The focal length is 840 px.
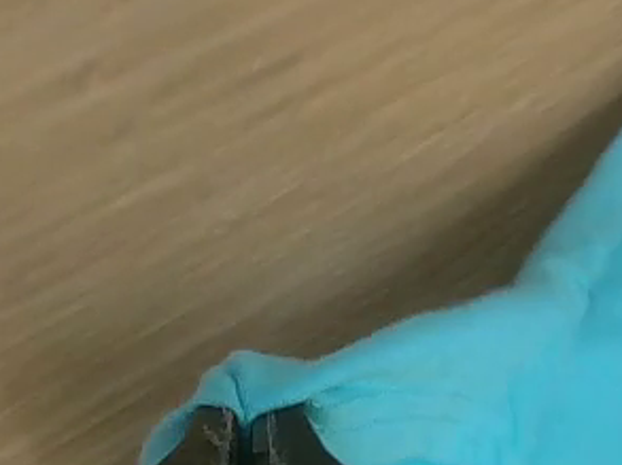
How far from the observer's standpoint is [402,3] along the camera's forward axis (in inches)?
16.81

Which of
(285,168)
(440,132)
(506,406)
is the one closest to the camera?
(506,406)

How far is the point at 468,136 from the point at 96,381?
0.215 meters

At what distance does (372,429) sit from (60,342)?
0.452 feet

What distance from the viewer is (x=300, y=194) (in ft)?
1.266

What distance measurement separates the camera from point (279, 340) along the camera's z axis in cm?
36.7

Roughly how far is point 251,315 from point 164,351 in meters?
0.042

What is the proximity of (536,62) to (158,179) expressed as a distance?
0.210 meters

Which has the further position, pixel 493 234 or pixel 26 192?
pixel 493 234

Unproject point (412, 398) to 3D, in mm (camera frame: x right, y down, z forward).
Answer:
(35, 58, 289)

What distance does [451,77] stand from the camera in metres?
0.426

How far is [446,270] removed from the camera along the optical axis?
402 millimetres

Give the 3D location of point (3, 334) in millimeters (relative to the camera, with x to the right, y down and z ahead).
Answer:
(-125, 41, 330)

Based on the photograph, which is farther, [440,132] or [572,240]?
[440,132]

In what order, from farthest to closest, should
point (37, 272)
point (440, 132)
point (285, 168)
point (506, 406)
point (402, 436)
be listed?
point (440, 132) → point (285, 168) → point (37, 272) → point (506, 406) → point (402, 436)

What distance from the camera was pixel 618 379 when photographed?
1.125 ft

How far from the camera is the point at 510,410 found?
313mm

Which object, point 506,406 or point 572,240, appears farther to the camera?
point 572,240

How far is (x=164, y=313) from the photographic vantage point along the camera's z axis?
1.159 ft

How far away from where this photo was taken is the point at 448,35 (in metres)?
0.432

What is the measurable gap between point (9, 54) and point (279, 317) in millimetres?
162

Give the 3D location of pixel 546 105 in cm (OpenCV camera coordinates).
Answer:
(12.1, -6.5, 44.1)

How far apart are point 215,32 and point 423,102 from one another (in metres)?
0.107
